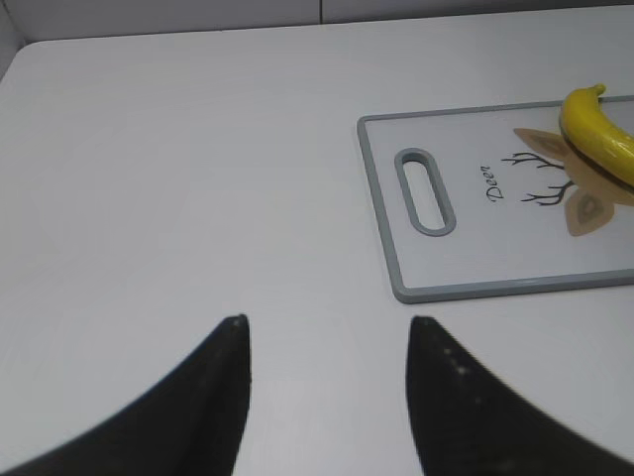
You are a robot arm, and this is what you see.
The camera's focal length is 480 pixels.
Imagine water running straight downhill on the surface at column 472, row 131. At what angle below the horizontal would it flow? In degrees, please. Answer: approximately 1°
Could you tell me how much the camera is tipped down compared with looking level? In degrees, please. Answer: approximately 53°
